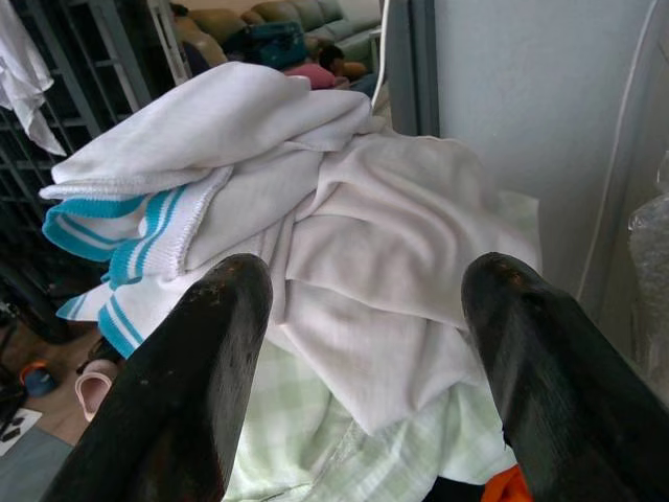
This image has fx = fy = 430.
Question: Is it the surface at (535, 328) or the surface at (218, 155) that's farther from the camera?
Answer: The surface at (218, 155) is further.

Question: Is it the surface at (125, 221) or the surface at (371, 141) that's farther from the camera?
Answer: The surface at (371, 141) is further.

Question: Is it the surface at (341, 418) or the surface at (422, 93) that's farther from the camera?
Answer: The surface at (422, 93) is further.

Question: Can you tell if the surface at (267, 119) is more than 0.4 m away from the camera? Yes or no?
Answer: No

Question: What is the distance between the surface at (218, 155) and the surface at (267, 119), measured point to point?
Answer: It's about 0.033 m.

